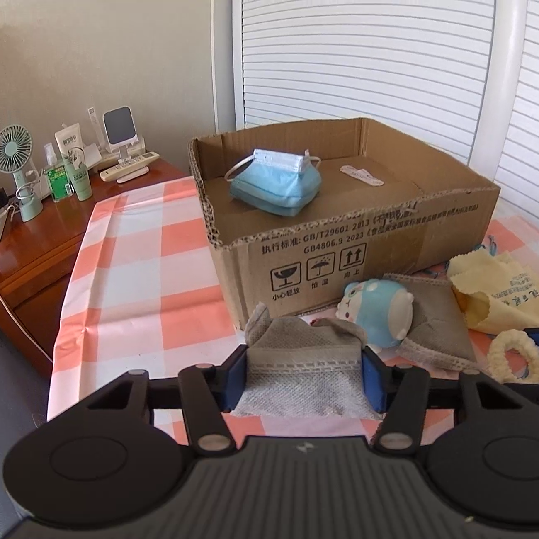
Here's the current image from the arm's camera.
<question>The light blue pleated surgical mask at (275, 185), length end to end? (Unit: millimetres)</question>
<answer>I'd say 93 millimetres.</answer>
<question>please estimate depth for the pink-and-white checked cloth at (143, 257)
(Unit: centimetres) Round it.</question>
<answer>Estimated at 27 centimetres.</answer>
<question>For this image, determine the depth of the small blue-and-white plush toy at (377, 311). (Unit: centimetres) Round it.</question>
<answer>About 18 centimetres.</answer>
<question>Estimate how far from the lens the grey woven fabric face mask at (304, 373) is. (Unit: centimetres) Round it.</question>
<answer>Depth: 12 centimetres.</answer>
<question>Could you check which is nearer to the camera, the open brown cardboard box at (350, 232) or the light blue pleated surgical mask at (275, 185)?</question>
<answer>The open brown cardboard box.</answer>
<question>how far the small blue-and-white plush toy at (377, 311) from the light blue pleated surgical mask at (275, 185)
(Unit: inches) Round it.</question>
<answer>I get 6 inches.</answer>
